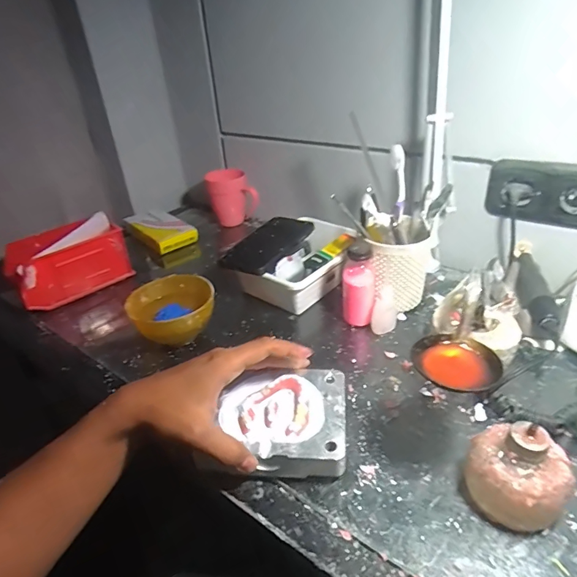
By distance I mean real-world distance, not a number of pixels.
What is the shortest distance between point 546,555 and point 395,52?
3.425ft

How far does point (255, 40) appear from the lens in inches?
33.32

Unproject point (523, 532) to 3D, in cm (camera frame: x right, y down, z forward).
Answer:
(18.4, 19.1, 33.6)

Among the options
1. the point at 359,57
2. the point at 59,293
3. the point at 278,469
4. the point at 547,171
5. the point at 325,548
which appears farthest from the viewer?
the point at 359,57

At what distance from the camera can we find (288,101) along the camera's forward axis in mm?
1023

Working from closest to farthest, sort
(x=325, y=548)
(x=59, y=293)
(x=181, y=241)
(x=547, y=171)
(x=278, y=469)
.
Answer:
(x=325, y=548), (x=278, y=469), (x=547, y=171), (x=59, y=293), (x=181, y=241)

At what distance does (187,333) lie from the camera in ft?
1.729

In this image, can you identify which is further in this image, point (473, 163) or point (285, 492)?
point (473, 163)

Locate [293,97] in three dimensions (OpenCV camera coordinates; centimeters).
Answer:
(1.2, -45.6, 102.3)

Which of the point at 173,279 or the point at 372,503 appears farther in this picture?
the point at 173,279

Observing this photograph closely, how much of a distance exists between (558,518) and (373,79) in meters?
1.017

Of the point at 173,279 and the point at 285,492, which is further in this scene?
the point at 173,279

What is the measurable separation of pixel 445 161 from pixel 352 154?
15.2 centimetres

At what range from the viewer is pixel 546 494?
0.319m

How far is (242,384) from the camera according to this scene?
0.439 meters

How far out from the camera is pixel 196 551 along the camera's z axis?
17.17 inches

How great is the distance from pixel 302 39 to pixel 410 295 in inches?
25.43

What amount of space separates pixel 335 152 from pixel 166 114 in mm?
509

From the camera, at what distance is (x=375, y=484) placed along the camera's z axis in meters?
0.381

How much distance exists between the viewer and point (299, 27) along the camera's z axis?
885 millimetres

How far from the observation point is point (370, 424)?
436mm

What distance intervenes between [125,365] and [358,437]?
0.298m

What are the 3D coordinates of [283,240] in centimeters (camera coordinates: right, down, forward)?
(-0.8, -7.0, 62.2)
